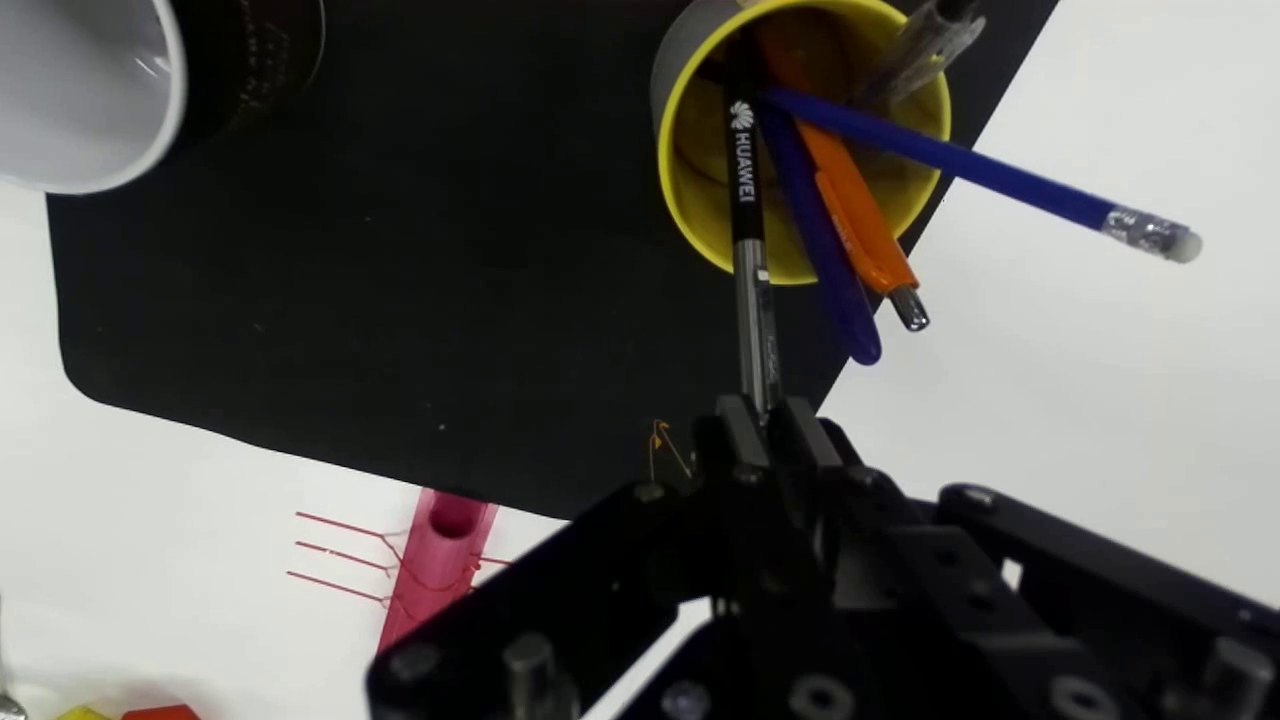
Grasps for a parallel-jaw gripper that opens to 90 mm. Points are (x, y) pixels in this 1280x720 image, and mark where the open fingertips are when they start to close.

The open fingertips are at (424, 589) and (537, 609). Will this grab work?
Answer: No

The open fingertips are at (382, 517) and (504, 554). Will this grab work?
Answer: Yes

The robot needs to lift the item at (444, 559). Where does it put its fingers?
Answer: [[395, 538], [481, 558]]

